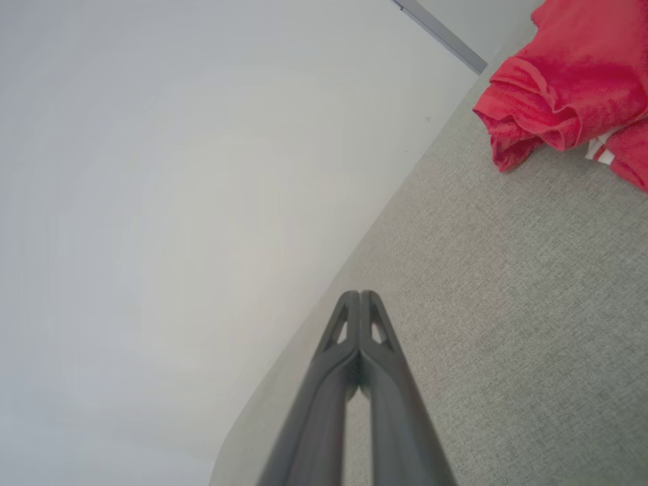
Input: Which of pixel x=445, y=335 and the garment at x=595, y=73 is the camera farther from? Return JSON.
Output: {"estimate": "pixel x=445, y=335"}
Input: Distance from pixel x=486, y=360 to the garment at x=595, y=73? Use centimeters. Return JSON.
Output: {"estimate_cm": 16.6}
Input: how far away is pixel x=576, y=364 from the camera in this shot
Use centimeters. Return JSON.
Output: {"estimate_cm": 13.8}
